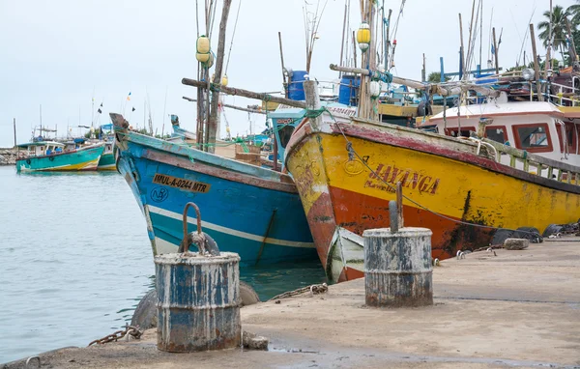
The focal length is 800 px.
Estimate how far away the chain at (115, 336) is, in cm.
518.0
